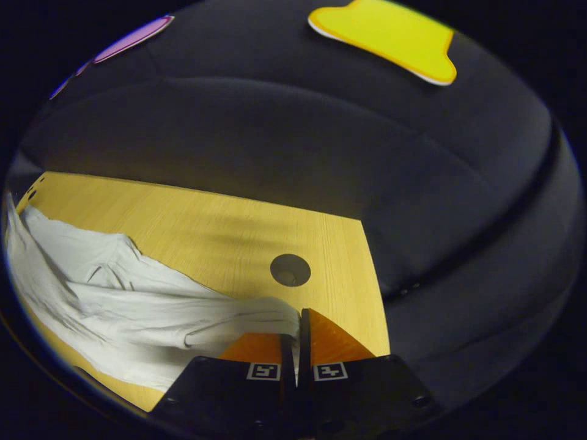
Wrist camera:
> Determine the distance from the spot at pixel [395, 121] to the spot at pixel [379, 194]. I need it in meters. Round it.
Just about 0.14 meters.
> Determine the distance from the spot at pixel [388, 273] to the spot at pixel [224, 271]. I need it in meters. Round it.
Just about 0.38 meters.
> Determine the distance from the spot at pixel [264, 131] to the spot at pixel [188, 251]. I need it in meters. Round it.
Just about 0.20 meters.
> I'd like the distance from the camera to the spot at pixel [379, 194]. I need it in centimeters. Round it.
Estimated at 29 centimeters.
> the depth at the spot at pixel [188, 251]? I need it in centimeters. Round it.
23 centimeters from the camera.
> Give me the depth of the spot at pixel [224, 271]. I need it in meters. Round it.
Estimated at 0.22 meters.
